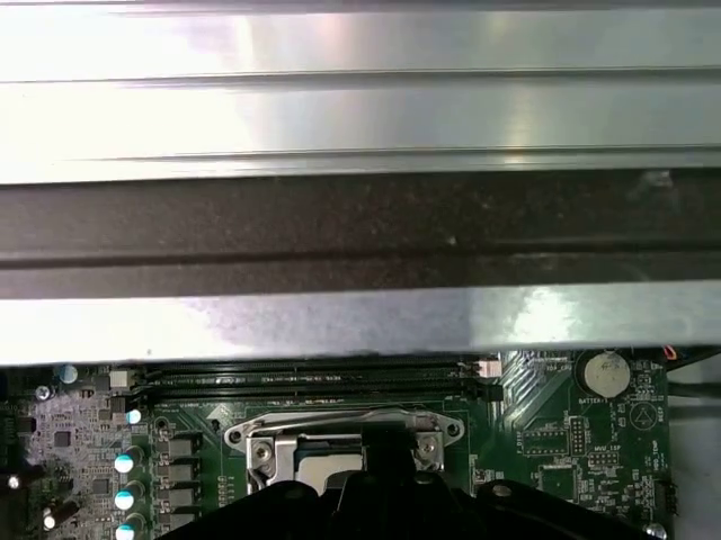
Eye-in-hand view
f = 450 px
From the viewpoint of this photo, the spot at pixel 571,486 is 19.3 centimetres away.
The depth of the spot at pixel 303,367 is 19.2 centimetres.
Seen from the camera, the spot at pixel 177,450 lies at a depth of 18.5 centimetres.
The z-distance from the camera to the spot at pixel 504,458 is 19.3 centimetres.
